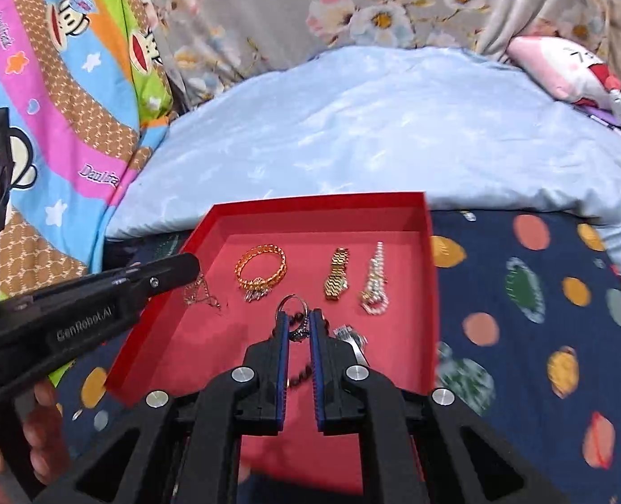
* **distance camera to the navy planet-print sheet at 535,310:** 7.1 inches.
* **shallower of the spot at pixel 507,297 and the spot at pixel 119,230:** The spot at pixel 507,297.
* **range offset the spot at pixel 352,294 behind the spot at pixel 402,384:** 2.7 inches.
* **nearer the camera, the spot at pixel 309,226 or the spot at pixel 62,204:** The spot at pixel 309,226.
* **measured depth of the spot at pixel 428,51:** 27.8 inches.
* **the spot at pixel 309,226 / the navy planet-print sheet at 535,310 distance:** 9.8 inches.
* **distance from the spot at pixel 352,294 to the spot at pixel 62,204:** 22.4 inches.
